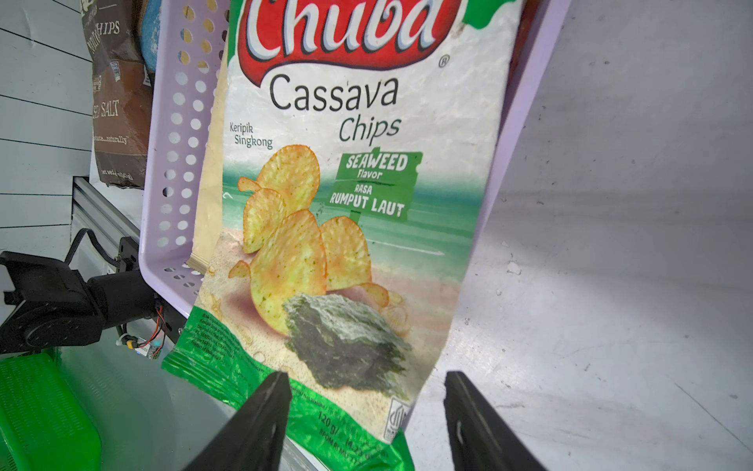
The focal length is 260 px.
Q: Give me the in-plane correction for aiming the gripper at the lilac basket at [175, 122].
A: left 6.3 inches, up 2.7 inches
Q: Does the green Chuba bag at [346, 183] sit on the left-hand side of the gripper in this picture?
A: yes
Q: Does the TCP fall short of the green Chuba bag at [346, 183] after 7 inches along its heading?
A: no
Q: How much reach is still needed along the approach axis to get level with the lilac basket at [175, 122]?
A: roughly 6.6 inches
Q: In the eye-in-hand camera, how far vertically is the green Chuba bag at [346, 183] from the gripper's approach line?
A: up 1.9 inches
